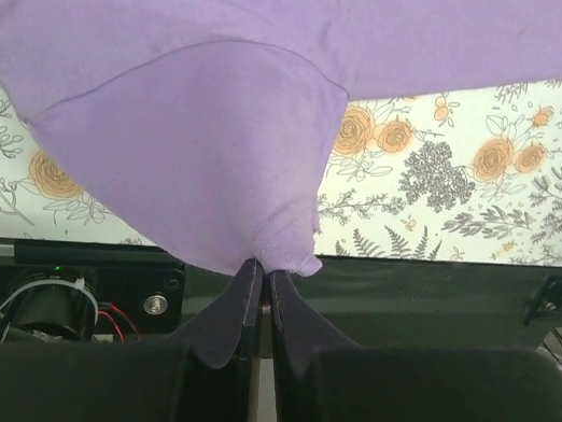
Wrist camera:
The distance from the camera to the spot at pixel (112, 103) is 0.26 m.
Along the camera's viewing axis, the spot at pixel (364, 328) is 0.44 m out.
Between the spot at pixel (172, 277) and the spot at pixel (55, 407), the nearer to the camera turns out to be the spot at pixel (55, 407).
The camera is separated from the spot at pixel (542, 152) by 0.40 m.
